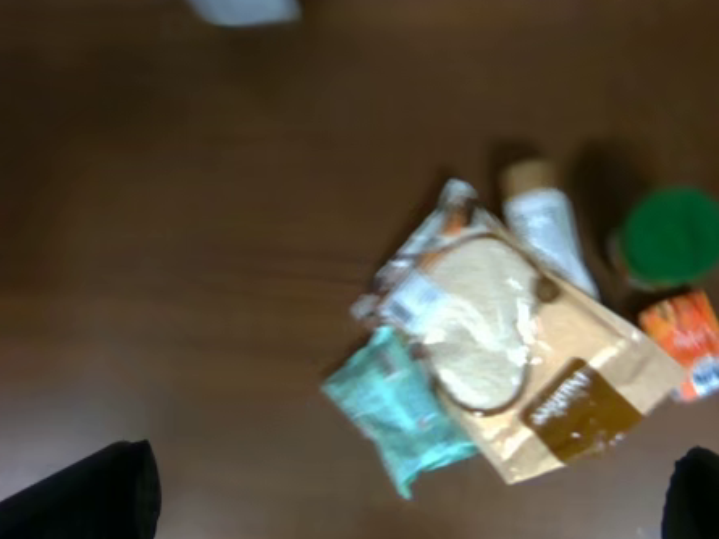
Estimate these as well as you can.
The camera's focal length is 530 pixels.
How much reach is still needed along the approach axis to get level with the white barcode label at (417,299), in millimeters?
333 millimeters
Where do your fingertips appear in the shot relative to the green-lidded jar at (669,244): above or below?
Below
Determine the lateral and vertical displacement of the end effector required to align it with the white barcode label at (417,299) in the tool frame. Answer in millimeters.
Right 9 millimeters / down 128 millimeters
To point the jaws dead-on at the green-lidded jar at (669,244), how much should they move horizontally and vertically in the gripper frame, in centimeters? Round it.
Right 18 centimeters / down 5 centimeters
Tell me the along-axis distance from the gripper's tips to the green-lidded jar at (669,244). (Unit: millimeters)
273 millimeters
